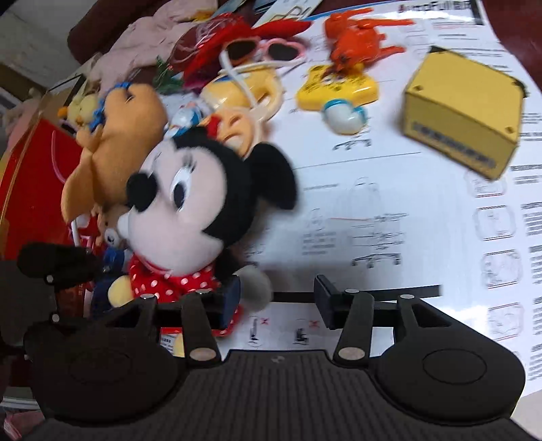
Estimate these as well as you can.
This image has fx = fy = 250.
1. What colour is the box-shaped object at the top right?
Yellow
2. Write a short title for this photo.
Robot gripper beside assorted toys
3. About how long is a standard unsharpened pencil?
A standard unsharpened pencil is about 19 centimetres long.
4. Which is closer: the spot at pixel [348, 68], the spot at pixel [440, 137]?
The spot at pixel [440, 137]
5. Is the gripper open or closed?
Open
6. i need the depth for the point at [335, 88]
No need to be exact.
Approximately 235 mm
